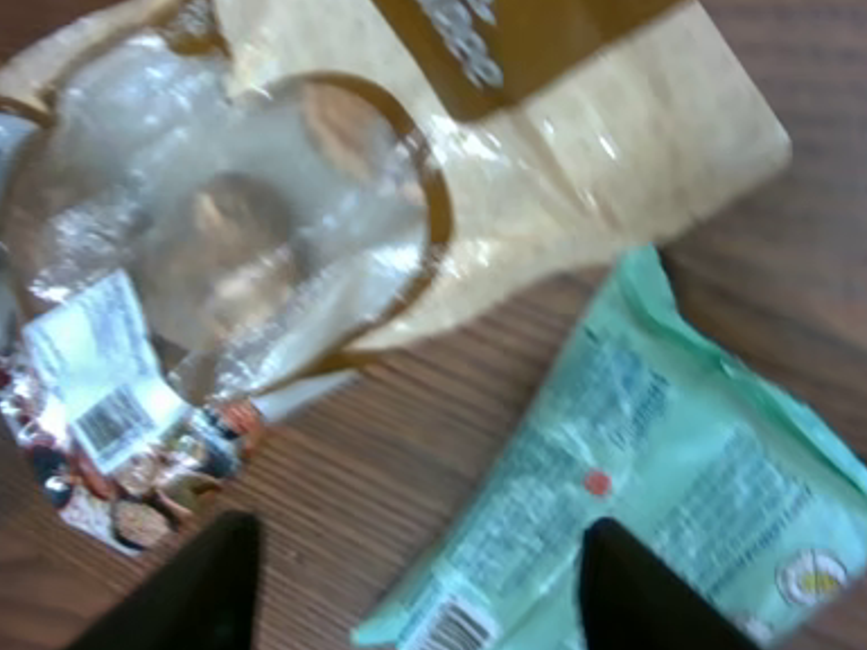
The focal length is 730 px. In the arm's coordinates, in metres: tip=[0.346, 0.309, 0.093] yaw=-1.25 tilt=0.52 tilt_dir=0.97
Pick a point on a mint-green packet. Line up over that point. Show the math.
Mint-green packet: at (664, 443)
Spot straight below the gripper: (538, 428)
Gap right in the picture ~ 0.028 m
Gap up in the picture ~ 0.000 m
Picture right, in the arm's axes = (cos(yaw), sin(yaw)) = (cos(-1.25), sin(-1.25)) = (0.315, -0.949)
Picture up, in the arm's axes = (-sin(yaw), cos(yaw)) = (0.949, 0.315)
Move = gap right * picture right + gap up * picture up = 0.028 * (0.315, -0.949) + 0.000 * (0.949, 0.315) = (0.009, -0.027) m
New position = tip + move = (0.346, 0.309) + (0.009, -0.027) = (0.355, 0.282) m
Length of the move = sqrt(0.009**2 + (-0.027)**2) = 0.028 m
Lined up already (within 0.02 m)? 0.028 >= 0.02, so no
